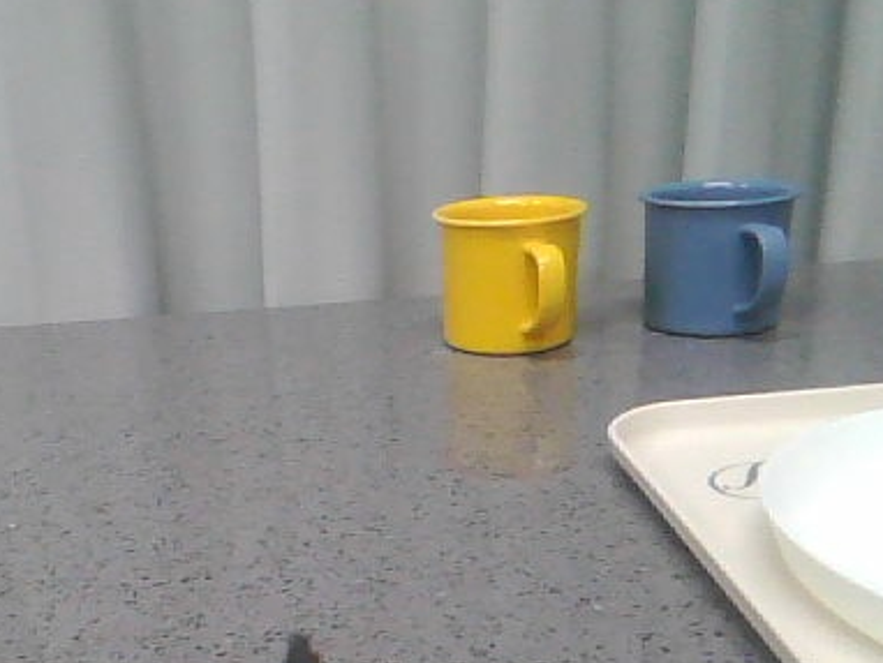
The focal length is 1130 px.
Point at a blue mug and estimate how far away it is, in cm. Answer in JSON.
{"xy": [715, 232], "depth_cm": 54.5}
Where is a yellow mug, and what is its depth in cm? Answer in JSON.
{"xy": [509, 248], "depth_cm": 54.0}
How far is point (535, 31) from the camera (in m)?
0.660
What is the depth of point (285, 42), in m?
0.654
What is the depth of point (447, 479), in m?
0.421
